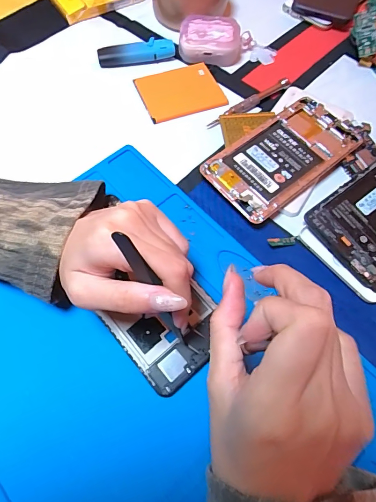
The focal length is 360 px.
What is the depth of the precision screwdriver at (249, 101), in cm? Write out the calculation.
Opposite edges: (207, 127), (290, 82)
Real span across the line of sight ≈ 9.4 cm
Span in the image = √((290 − 207)² + (127 − 82)²) = 94 px
Distance from the camera = focal length × real span ÷ span in the image = 360 × 9.4 ÷ 94 = 36.0 cm
